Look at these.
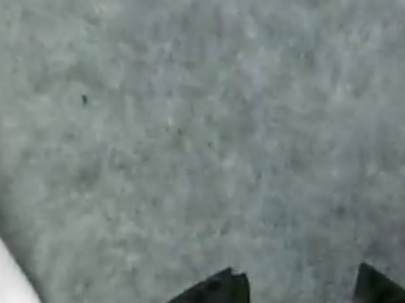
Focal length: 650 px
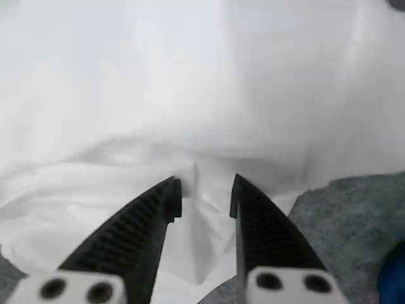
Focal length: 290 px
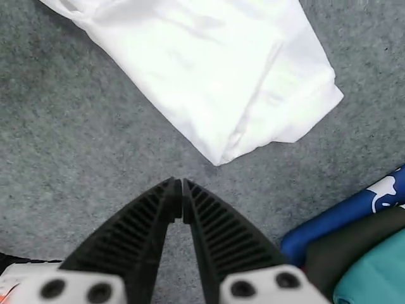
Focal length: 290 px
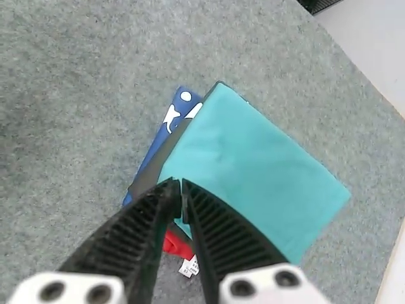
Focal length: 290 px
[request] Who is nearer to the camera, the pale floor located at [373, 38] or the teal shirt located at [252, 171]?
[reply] the teal shirt
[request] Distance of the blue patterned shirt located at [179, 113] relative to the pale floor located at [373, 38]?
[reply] 66.8 centimeters
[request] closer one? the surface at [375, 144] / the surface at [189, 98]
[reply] the surface at [189, 98]
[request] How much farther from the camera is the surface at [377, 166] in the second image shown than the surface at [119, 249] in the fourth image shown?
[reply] 3.9 centimeters
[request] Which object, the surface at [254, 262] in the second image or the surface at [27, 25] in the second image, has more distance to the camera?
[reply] the surface at [27, 25] in the second image
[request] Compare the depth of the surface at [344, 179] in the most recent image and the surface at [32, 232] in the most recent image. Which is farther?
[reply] the surface at [344, 179] in the most recent image
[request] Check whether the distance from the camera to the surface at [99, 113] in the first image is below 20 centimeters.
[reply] yep
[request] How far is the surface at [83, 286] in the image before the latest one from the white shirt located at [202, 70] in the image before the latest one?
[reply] 17.5 centimeters
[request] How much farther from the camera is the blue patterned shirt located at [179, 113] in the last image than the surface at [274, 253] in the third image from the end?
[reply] 21.2 centimeters
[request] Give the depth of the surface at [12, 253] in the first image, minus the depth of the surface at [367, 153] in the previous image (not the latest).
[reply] -10.6 centimeters
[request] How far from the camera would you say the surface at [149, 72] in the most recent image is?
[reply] 30.3 centimeters
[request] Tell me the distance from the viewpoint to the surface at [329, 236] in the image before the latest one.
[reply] 23.9 centimeters
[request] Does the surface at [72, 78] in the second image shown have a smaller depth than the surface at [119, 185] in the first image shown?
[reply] yep
